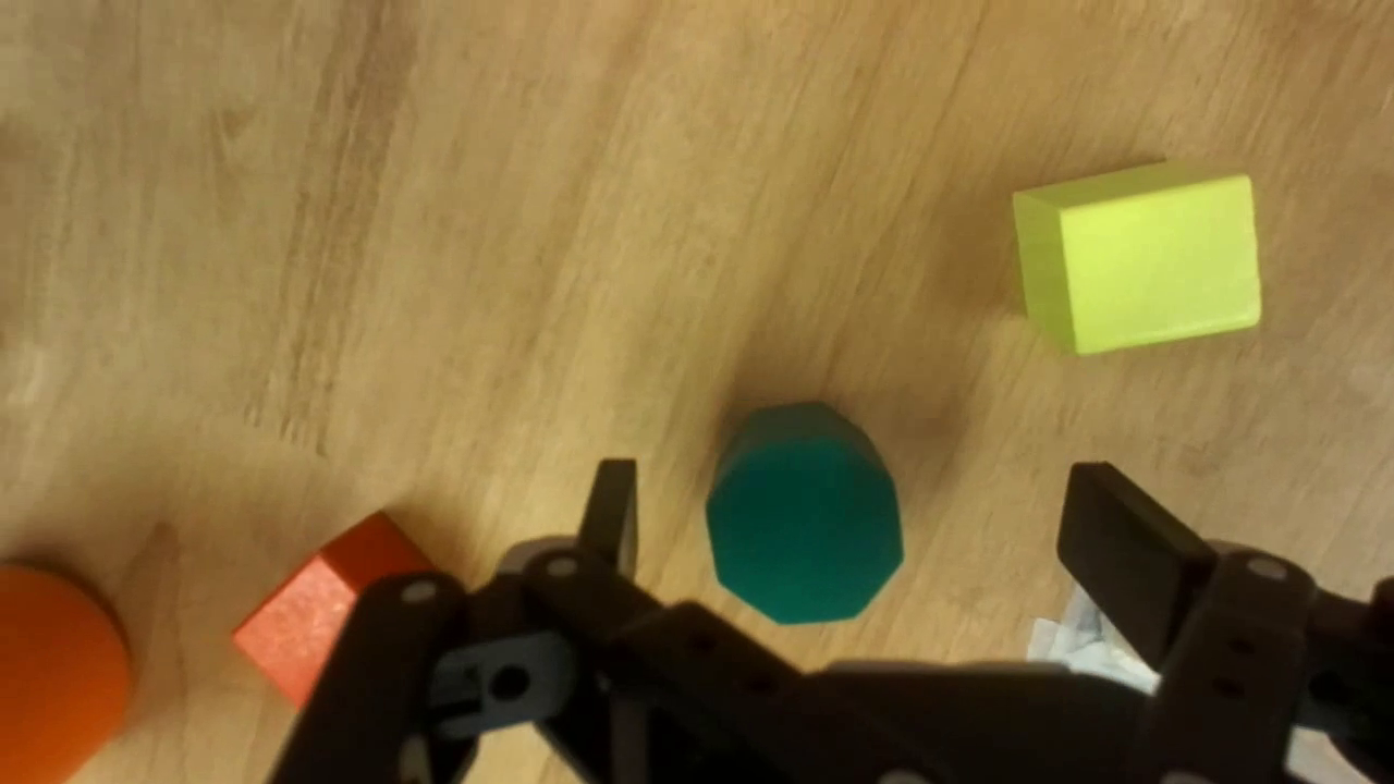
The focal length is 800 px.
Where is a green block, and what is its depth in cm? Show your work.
Position in the image: (806, 533)
Opposite edges: (707, 526), (898, 502)
Size in pixels = √((898 - 707)² + (526 - 502)²) = 193 px
True size ≈ 3.6 cm
Distance = focal length · true size / size in pixels = 800 · 3.6 / 193 = 14.9 cm
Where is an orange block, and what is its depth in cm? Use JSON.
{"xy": [309, 615], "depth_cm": 17.7}
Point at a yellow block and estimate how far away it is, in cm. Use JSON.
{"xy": [1161, 260], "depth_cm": 14.7}
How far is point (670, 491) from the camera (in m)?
0.19
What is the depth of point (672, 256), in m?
0.18
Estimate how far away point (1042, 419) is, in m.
0.18
